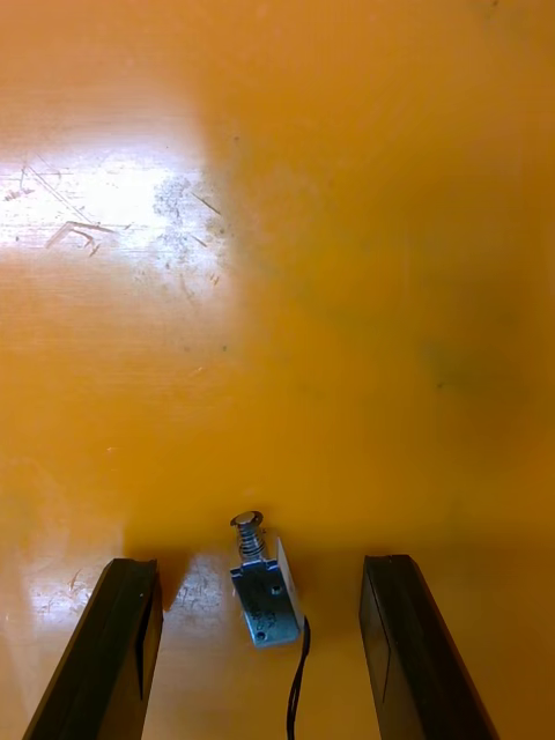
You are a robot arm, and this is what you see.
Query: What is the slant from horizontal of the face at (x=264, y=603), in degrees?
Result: 1°
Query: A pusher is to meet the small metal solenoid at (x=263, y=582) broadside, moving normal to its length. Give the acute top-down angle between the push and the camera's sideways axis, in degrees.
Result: 12°
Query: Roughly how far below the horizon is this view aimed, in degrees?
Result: 77°
